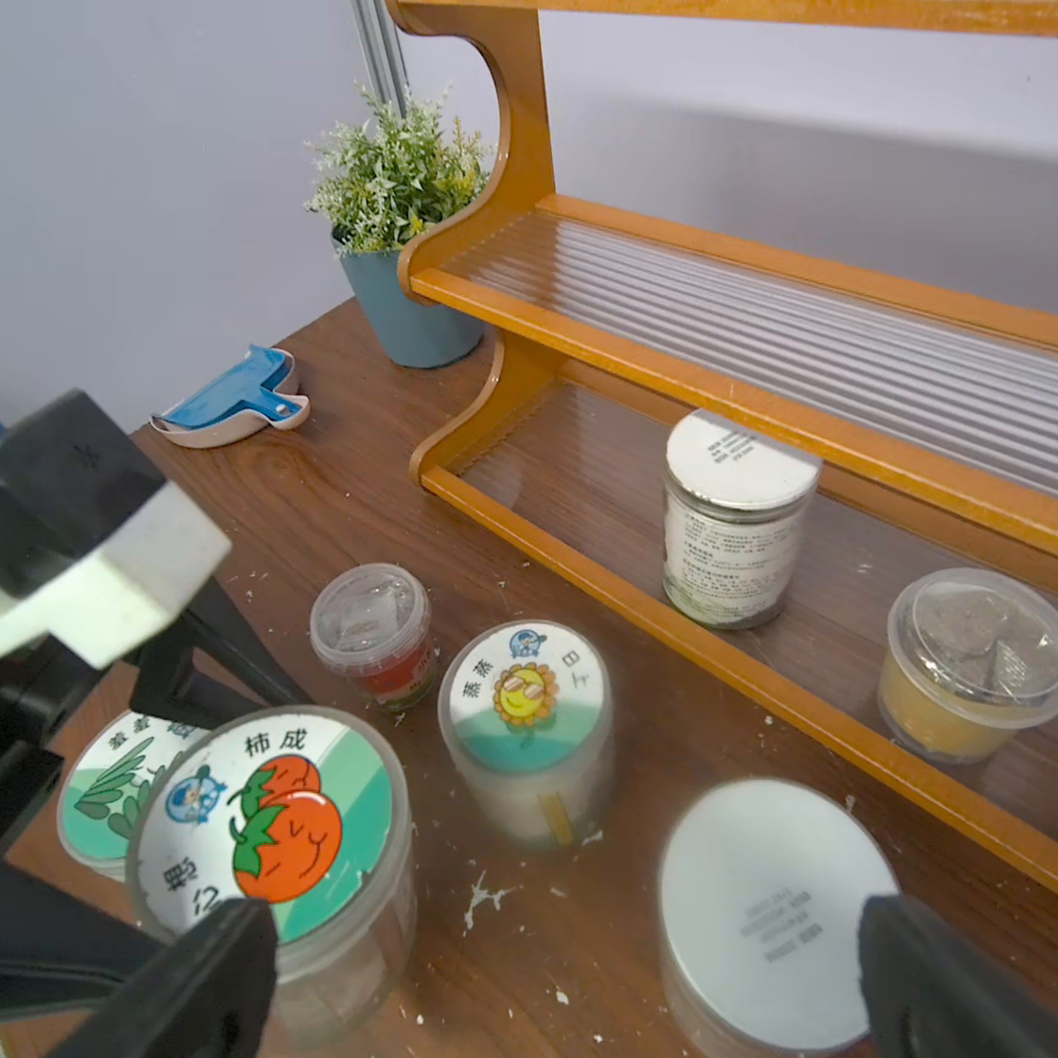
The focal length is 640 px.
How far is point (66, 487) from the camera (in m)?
0.130
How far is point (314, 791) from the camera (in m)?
0.215
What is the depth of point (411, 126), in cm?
53.6
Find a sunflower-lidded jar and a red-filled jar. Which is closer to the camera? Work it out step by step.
Sunflower-lidded jar: pixel (526, 689), depth ~ 31.4 cm
Red-filled jar: pixel (368, 618), depth ~ 38.8 cm
Compare the depths: 31.4 < 38.8
Answer: sunflower-lidded jar
